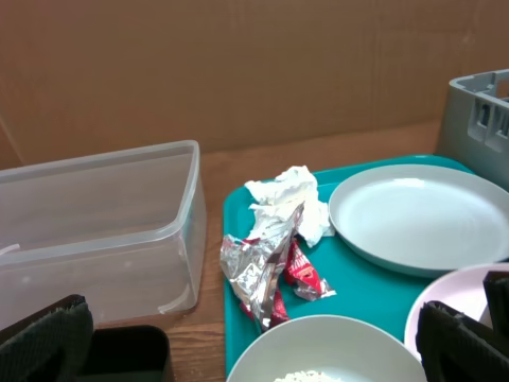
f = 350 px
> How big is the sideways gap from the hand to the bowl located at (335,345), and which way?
right by 54 millimeters
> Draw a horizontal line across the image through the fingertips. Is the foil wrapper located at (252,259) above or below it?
above
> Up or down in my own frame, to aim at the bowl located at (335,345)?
down
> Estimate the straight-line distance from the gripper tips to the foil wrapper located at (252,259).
198 millimeters
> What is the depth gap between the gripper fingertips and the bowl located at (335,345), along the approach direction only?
89 millimeters
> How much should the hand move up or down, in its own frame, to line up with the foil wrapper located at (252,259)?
down by 107 millimeters
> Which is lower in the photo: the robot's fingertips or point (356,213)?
the robot's fingertips
